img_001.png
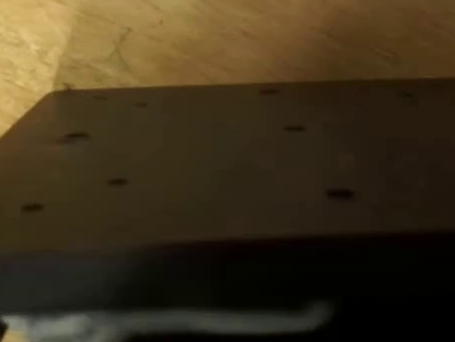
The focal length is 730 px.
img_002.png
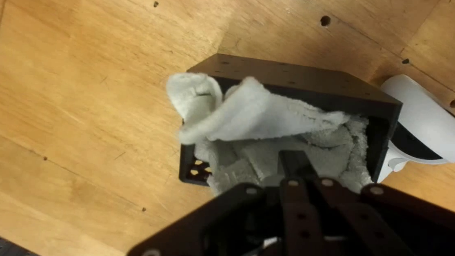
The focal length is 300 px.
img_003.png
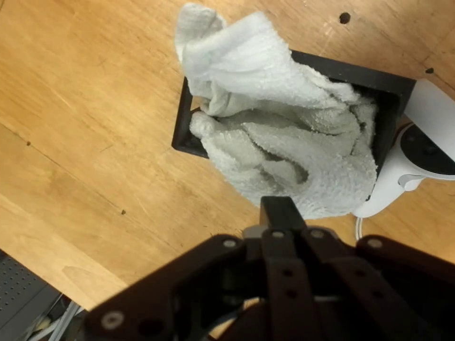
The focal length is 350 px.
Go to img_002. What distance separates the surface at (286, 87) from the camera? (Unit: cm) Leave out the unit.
18
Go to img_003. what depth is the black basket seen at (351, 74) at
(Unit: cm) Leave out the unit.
21
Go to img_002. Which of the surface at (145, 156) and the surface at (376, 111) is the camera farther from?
surface at (145, 156)
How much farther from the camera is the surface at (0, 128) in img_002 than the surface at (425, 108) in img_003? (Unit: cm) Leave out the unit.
11
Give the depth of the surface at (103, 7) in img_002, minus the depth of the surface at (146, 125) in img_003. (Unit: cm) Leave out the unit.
-6
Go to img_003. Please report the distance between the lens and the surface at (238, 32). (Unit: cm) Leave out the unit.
15
